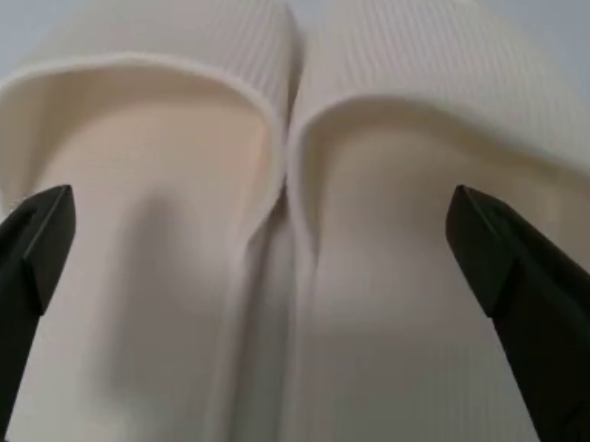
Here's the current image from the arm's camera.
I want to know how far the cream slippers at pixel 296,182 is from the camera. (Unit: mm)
160 millimetres.
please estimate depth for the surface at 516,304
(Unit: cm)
That's 10.5 centimetres.
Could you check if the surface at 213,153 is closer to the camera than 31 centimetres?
Yes
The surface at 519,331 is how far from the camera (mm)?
103 millimetres.
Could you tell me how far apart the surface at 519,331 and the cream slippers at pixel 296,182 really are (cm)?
I get 7.9 centimetres.
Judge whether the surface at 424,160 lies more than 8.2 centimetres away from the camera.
Yes
